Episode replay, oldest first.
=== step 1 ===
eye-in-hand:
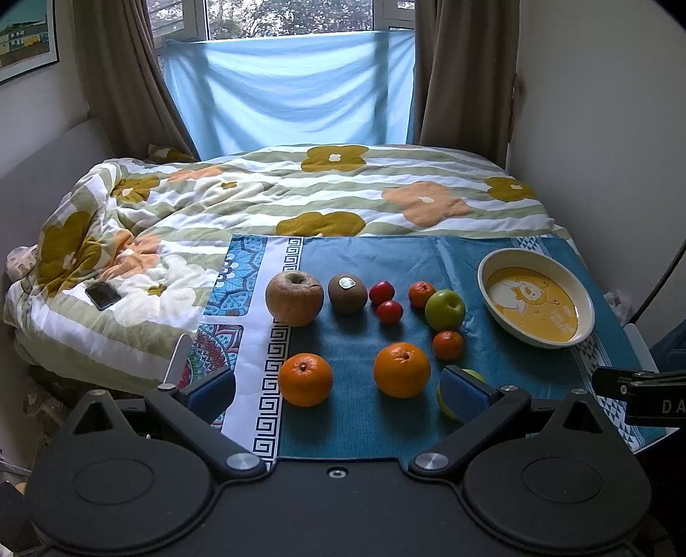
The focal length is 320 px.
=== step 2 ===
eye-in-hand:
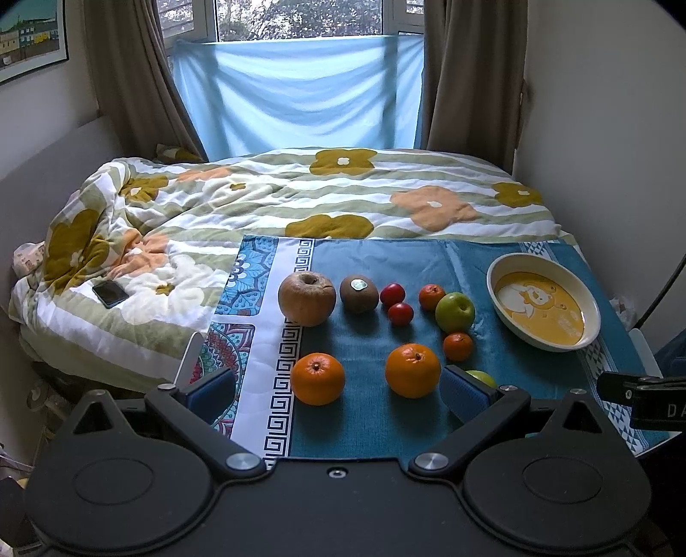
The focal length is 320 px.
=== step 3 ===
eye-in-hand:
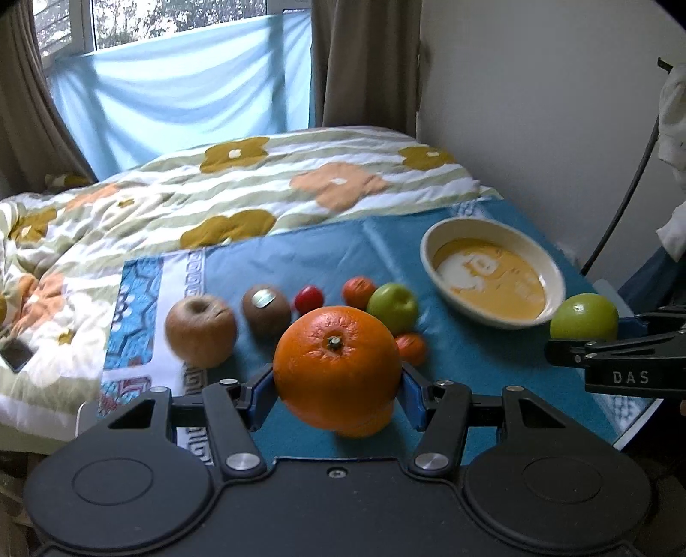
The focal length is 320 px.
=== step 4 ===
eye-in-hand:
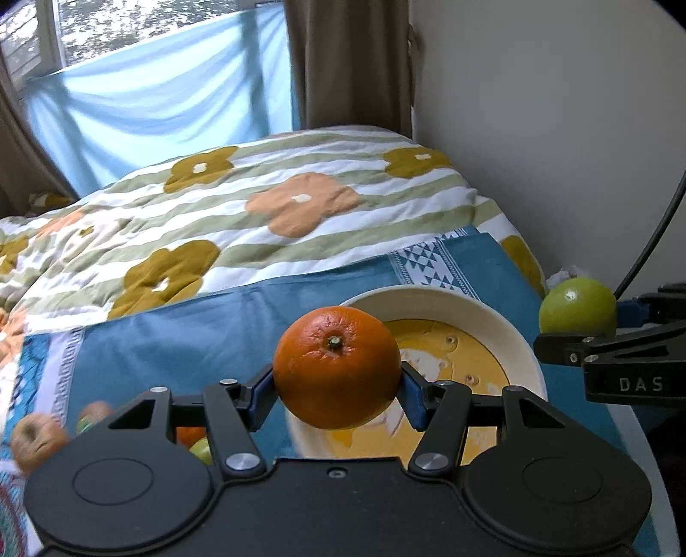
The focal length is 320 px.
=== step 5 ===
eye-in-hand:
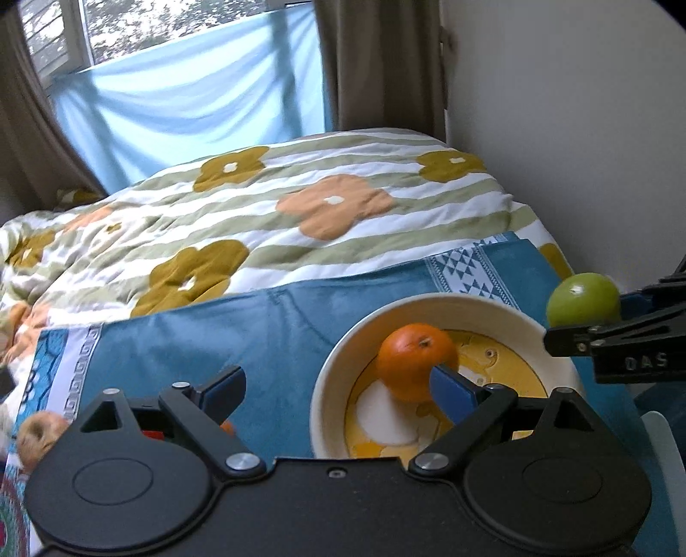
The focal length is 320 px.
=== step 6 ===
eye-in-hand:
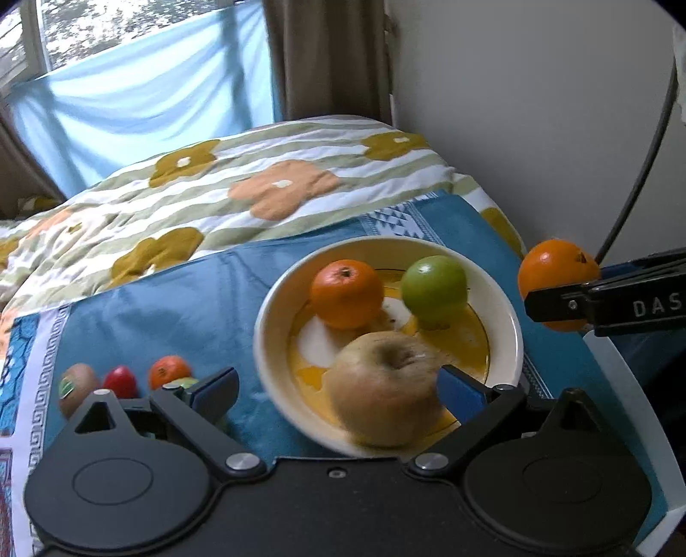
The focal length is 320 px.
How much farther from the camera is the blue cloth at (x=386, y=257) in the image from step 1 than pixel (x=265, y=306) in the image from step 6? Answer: 264 millimetres.
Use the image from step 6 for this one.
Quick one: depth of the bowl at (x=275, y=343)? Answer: 237 millimetres.
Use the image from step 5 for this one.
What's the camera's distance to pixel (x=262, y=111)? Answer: 1255 millimetres.
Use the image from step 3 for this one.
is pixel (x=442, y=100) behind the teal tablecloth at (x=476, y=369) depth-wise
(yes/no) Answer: Yes.
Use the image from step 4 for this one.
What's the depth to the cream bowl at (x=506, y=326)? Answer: 248 millimetres.
